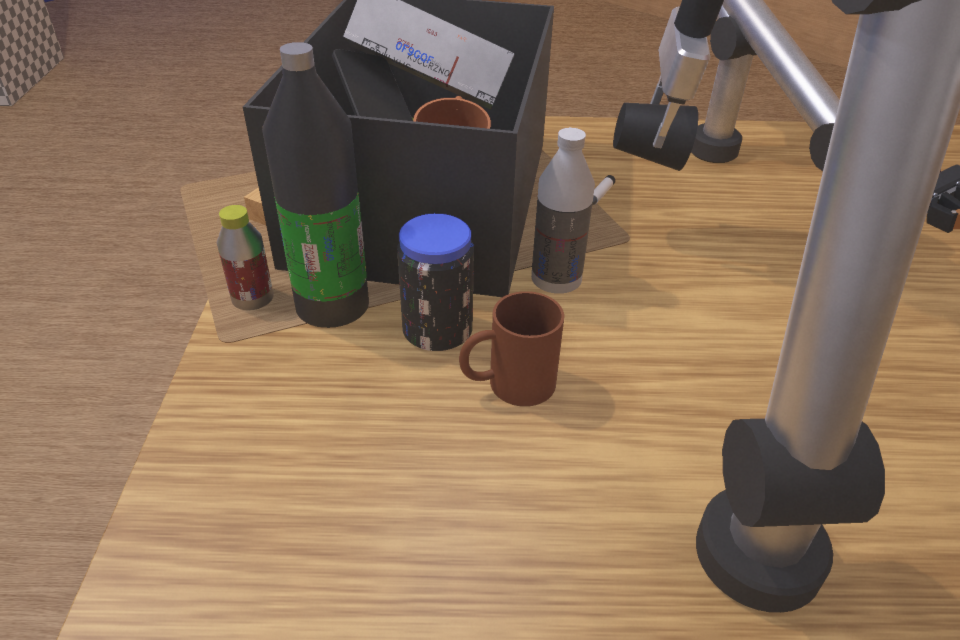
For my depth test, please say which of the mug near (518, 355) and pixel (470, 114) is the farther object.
pixel (470, 114)
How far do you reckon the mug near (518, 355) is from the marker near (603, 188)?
17.4 inches
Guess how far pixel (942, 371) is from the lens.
33.1 inches
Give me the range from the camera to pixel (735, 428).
23.2 inches
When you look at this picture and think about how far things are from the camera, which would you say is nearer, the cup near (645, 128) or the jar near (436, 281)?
the jar
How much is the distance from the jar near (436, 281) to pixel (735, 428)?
13.1 inches
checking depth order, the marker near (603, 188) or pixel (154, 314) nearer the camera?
the marker near (603, 188)
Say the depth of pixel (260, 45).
126.7 inches
